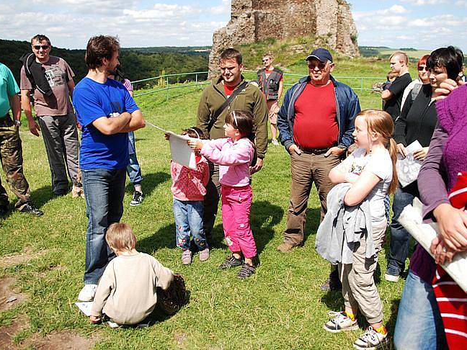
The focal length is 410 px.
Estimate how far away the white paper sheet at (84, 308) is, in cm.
352.3
